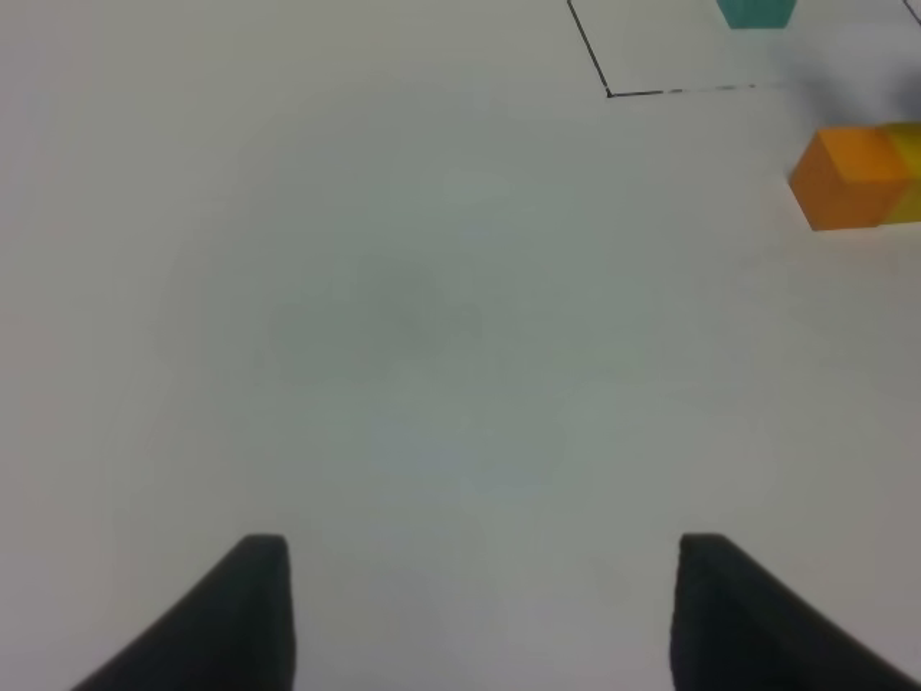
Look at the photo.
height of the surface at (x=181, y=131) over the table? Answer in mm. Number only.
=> 0
